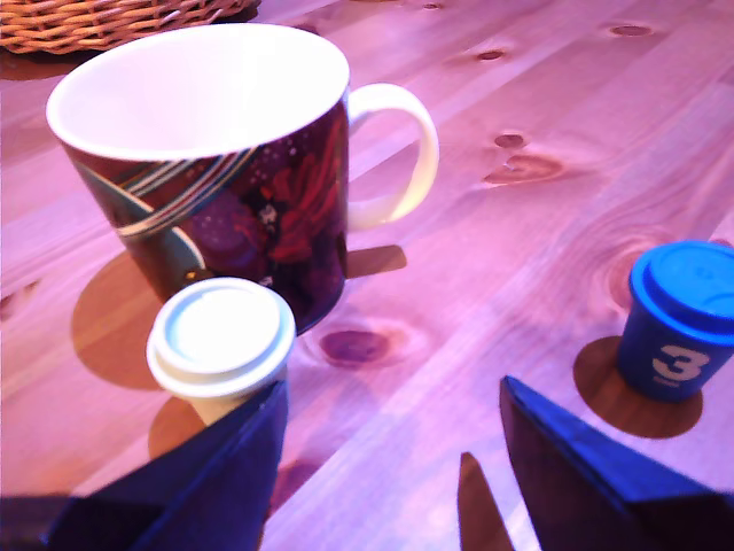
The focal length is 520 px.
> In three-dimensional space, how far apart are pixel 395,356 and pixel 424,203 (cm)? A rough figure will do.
8 centimeters
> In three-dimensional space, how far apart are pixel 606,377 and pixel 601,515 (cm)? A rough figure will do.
9 centimeters
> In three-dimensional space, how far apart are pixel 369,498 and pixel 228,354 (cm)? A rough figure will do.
6 centimeters
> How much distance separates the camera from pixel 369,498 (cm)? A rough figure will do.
14 centimeters
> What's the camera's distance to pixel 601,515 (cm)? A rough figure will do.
8 centimeters
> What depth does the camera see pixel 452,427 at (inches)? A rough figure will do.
6 inches
